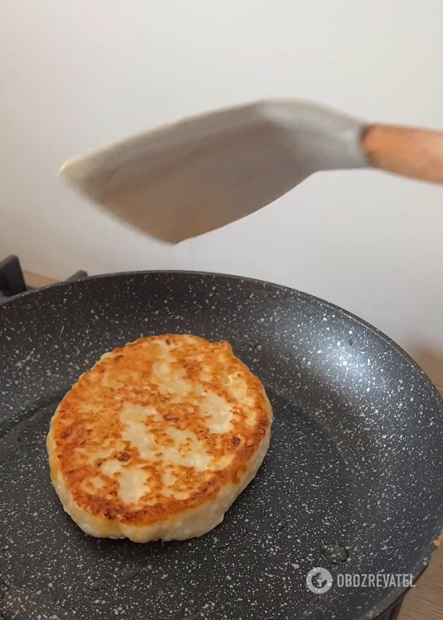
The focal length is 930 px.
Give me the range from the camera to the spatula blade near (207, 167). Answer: 33.3cm from the camera.
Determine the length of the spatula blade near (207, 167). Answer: I'd put the spatula blade near (207, 167) at 10.0cm.
